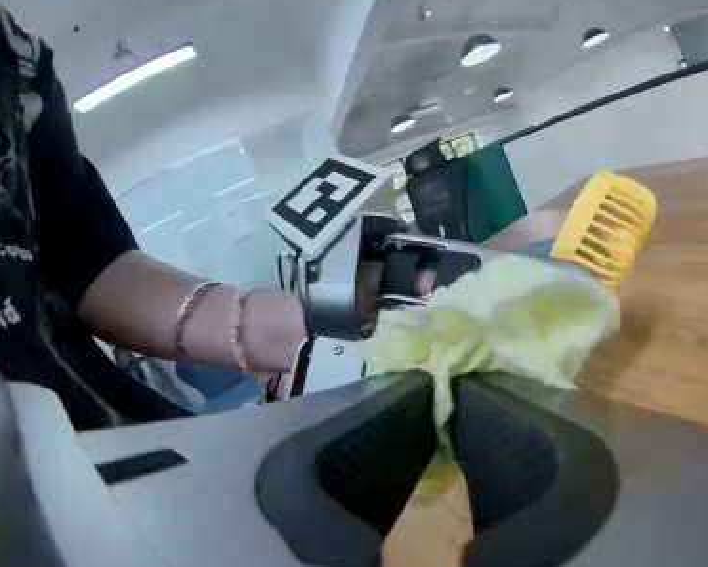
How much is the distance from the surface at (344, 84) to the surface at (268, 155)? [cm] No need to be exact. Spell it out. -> one hundred fifty-eight centimetres
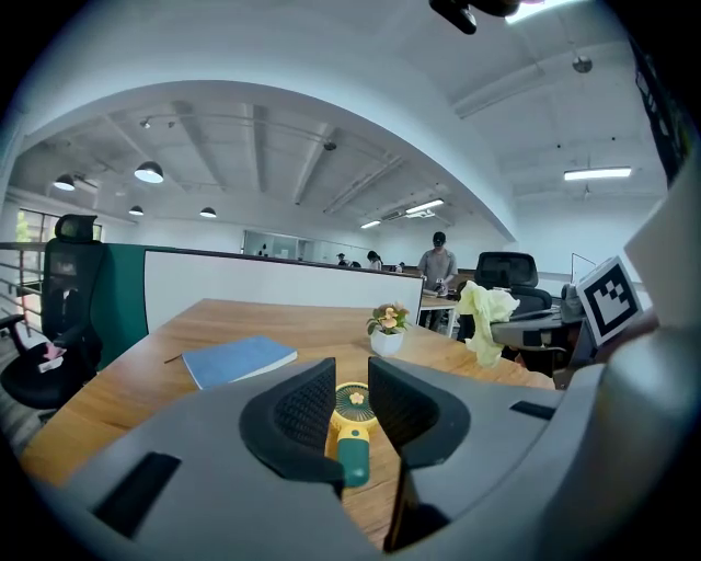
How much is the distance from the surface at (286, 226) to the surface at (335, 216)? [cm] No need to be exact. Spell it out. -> one hundred sixty-six centimetres
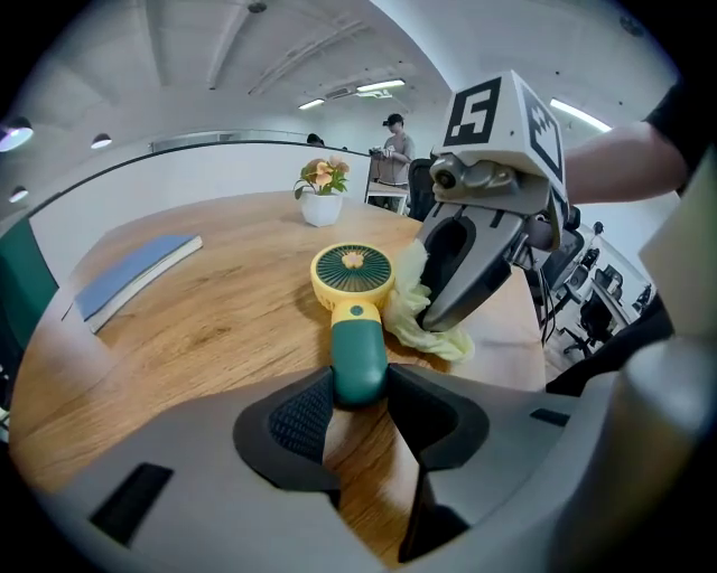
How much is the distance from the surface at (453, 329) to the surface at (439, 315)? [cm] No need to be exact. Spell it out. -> three centimetres
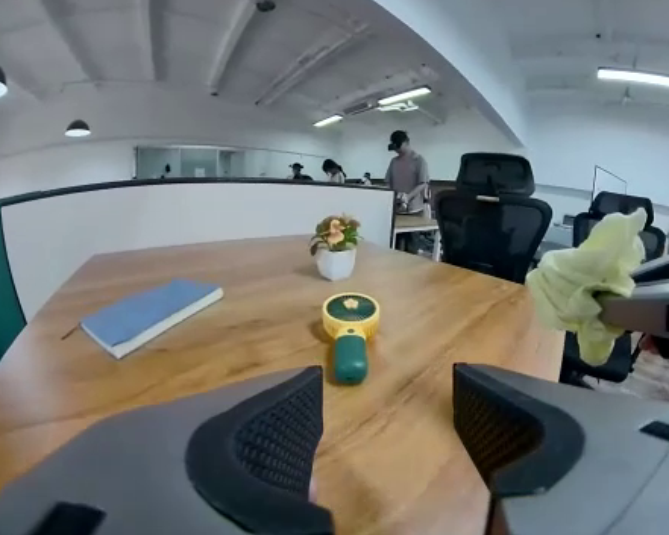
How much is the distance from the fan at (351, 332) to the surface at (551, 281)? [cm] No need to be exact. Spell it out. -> twenty-two centimetres
